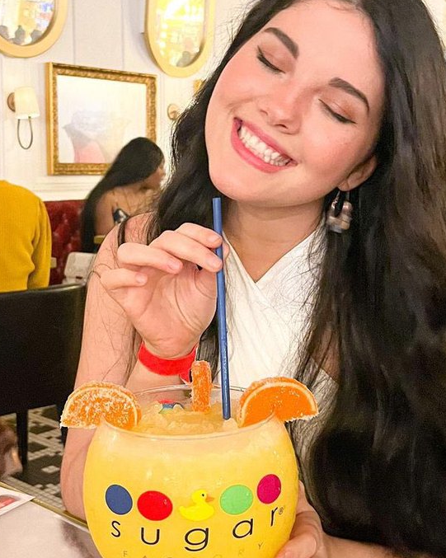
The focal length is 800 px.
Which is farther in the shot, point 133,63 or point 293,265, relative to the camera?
point 133,63

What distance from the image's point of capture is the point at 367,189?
1160 mm

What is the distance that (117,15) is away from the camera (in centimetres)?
541

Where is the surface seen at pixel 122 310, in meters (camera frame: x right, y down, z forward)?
(-0.14, 0.04, 1.13)

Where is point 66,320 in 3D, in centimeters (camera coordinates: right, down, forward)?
(-54, 14, 275)

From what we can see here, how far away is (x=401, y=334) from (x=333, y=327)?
10 centimetres

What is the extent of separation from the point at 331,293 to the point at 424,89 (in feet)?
1.01

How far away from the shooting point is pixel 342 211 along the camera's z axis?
1169mm

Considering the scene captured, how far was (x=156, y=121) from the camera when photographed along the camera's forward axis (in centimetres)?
579

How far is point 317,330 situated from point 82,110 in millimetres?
4447

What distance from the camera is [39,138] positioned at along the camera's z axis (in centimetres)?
508

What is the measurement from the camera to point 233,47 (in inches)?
47.9

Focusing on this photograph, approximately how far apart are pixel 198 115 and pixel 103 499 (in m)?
0.80

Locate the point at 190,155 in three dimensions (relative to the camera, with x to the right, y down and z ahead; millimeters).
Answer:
(-52, -201, 1285)

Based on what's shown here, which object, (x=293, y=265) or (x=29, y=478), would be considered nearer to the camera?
(x=293, y=265)

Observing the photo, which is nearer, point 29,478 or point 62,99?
point 29,478

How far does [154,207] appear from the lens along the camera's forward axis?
1328mm

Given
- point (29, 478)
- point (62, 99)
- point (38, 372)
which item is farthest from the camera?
point (62, 99)

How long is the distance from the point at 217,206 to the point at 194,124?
54 centimetres

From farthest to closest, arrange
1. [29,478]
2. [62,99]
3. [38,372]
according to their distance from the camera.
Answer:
[62,99] > [29,478] > [38,372]

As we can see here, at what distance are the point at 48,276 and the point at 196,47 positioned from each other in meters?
2.96

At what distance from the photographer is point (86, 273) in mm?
3970

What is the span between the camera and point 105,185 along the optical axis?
4418 millimetres
